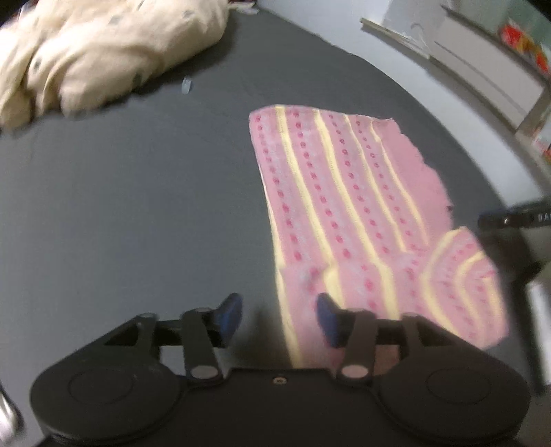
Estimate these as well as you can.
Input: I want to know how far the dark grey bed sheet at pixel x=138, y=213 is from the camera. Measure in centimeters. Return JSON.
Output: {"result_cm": 22.4}
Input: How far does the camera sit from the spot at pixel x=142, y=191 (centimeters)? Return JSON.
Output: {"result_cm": 23.8}
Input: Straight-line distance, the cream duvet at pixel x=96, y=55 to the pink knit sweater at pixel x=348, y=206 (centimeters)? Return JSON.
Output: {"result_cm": 41.3}
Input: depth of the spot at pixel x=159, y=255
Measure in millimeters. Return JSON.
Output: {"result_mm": 208}
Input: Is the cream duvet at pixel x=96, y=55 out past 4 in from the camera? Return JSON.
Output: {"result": true}
